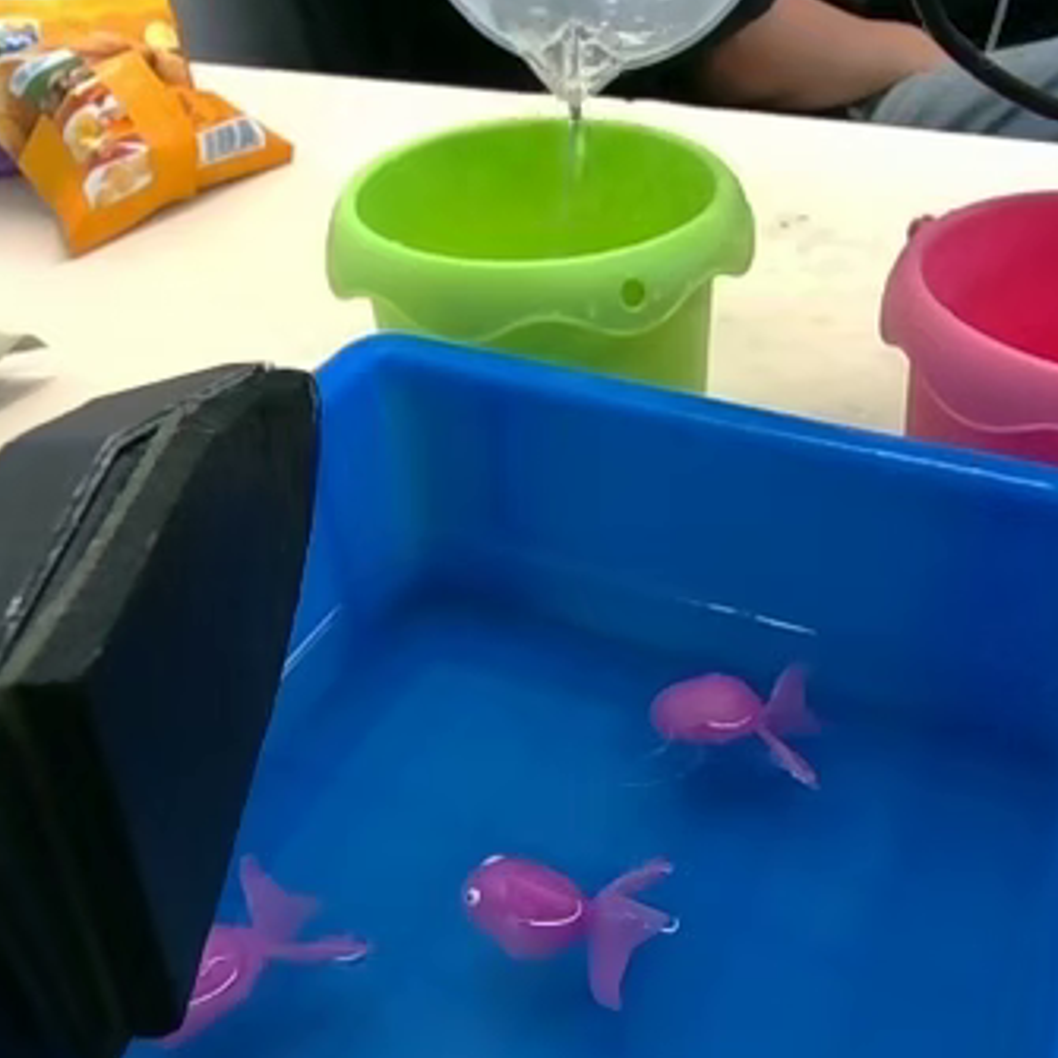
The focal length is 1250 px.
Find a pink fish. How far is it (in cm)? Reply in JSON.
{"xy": [525, 901], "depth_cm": 24.1}
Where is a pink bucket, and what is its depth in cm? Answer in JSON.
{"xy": [1037, 314], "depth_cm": 37.4}
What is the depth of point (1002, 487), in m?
0.267
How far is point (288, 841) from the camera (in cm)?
26.7
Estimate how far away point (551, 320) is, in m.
0.324
